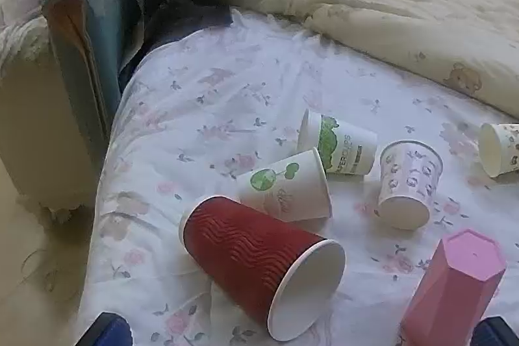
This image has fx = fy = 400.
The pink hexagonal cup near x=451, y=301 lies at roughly 26.5cm from the camera.
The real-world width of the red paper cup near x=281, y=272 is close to 7.0cm.
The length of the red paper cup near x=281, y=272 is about 13.6cm.
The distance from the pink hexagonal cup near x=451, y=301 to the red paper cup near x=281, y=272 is 12.2cm.
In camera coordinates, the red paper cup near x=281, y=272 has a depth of 26.3cm.
